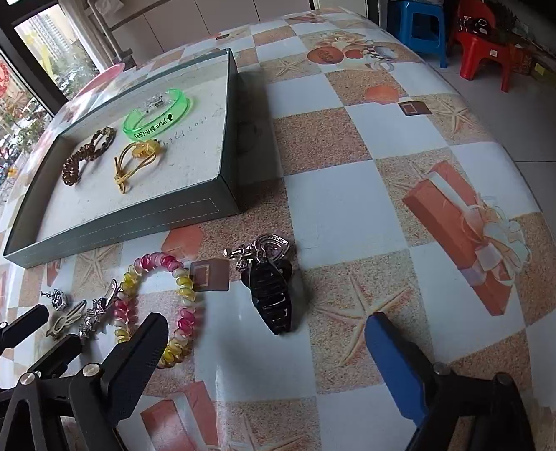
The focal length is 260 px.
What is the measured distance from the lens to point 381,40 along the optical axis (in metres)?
0.25

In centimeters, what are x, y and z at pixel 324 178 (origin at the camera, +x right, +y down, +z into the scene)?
(3.0, -3.0, 16.2)

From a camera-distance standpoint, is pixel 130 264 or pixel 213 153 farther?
pixel 213 153

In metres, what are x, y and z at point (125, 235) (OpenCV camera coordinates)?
(-0.110, 0.006, 0.163)

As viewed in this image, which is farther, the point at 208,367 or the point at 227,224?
the point at 227,224

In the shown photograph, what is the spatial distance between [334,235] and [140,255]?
130 mm

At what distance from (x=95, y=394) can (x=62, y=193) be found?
29.2 centimetres

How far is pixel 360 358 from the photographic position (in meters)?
0.11

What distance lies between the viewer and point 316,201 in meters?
0.15

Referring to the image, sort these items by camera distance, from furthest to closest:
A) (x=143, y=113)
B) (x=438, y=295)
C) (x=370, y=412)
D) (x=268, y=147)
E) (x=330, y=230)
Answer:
1. (x=143, y=113)
2. (x=268, y=147)
3. (x=330, y=230)
4. (x=438, y=295)
5. (x=370, y=412)

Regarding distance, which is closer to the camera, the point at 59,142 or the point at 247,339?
the point at 247,339

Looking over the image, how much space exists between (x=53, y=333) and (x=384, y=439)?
25.1 centimetres

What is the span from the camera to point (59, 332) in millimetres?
140

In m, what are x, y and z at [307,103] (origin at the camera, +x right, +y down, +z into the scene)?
(0.027, -0.107, 0.206)

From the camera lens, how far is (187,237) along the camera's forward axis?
6.32 inches

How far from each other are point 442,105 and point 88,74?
5.723ft

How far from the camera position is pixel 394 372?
0.243 ft

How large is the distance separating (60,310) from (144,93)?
0.26 meters

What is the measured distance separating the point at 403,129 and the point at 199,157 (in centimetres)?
15.9

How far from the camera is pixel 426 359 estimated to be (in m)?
0.07

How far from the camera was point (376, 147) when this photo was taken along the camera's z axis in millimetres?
166

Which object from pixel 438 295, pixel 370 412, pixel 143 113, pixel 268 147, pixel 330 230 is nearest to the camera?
pixel 370 412

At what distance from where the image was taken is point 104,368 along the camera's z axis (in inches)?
2.35
